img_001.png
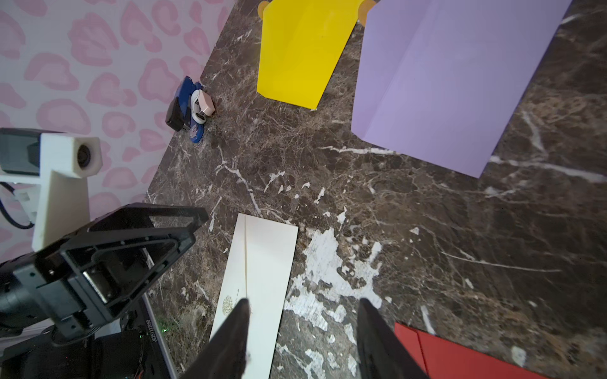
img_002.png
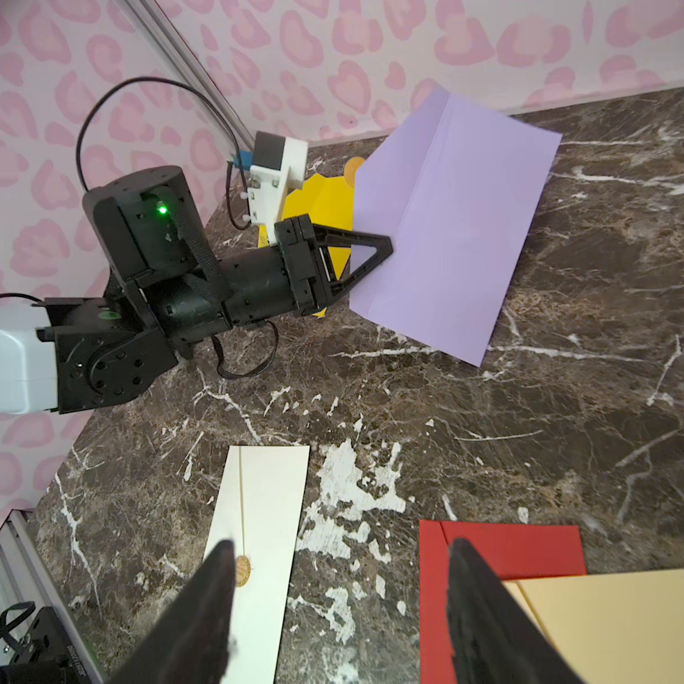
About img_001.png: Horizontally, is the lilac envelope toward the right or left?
right
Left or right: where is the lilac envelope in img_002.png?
right
